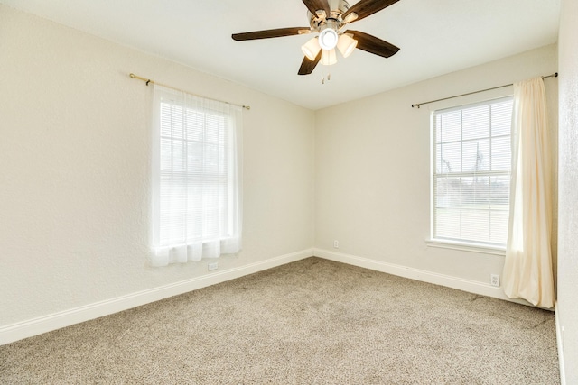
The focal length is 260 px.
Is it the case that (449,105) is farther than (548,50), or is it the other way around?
(449,105)

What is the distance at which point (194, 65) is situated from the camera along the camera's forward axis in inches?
119

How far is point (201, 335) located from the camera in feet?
6.99

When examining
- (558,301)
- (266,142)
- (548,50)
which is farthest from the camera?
(266,142)

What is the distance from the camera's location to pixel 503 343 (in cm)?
201

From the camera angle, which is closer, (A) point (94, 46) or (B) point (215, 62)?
(A) point (94, 46)

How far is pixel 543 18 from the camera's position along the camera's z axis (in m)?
2.16

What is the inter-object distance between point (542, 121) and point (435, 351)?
2.33m

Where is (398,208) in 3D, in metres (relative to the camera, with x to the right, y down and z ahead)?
(1.51, 0.22, 3.63)

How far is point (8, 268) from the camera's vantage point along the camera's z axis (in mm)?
2051

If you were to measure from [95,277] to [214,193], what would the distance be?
1421mm

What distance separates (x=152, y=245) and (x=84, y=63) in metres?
1.82

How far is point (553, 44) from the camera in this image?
254 cm

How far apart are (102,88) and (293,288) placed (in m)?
2.88

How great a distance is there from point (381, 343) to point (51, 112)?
10.8 feet

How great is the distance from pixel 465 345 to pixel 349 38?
2444 millimetres

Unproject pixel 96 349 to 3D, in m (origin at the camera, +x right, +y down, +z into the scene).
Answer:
(-1.43, 1.16, 1.95)

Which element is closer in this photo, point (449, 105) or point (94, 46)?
point (94, 46)

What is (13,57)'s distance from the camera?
2070 millimetres

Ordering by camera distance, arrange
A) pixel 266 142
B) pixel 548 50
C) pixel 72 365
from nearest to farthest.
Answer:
pixel 72 365, pixel 548 50, pixel 266 142

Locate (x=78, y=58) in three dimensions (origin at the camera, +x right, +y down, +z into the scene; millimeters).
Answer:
(-1891, -1207, 2363)

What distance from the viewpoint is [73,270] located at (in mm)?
2330

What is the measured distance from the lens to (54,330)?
2.20 m
